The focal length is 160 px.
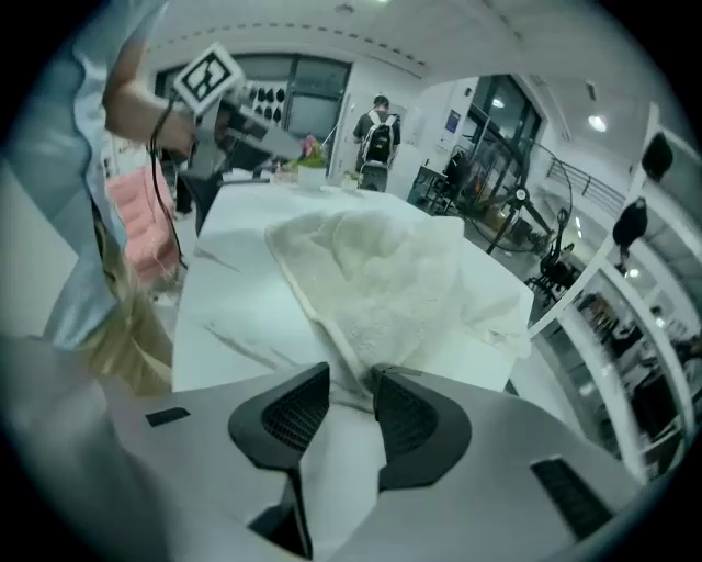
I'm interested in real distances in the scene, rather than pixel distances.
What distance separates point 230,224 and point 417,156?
3237 millimetres

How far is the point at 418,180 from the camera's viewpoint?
284.2 centimetres

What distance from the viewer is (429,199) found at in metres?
3.241

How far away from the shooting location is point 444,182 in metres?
2.860

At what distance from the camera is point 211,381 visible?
0.311ft

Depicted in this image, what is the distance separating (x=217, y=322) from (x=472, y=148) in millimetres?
5151

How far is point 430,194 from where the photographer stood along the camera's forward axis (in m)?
3.271

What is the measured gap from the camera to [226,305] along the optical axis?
14.2cm

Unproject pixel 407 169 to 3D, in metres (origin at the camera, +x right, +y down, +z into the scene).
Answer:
(0.959, -1.982, 2.454)

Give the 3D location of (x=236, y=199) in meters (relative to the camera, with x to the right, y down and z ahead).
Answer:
(-0.283, -0.208, 0.332)

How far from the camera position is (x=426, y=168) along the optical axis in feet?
8.424

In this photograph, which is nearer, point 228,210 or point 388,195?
point 228,210

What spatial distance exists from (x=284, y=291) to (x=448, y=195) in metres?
4.474

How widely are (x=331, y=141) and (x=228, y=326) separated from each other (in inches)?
136.82

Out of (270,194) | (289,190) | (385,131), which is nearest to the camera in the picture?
(270,194)

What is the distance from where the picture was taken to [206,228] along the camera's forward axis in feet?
0.721

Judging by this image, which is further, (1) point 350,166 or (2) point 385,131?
(1) point 350,166

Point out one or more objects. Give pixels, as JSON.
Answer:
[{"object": "towel", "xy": [373, 270]}]
